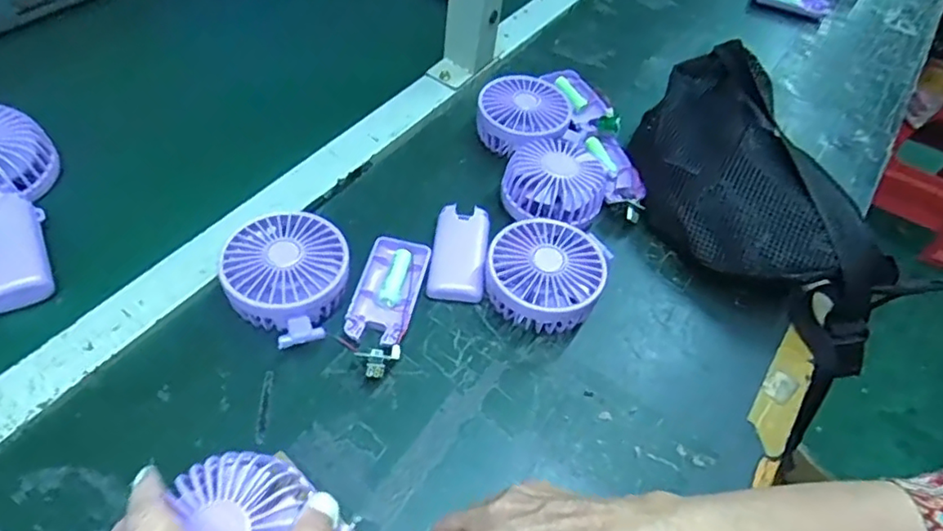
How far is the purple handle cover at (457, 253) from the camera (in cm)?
47.7
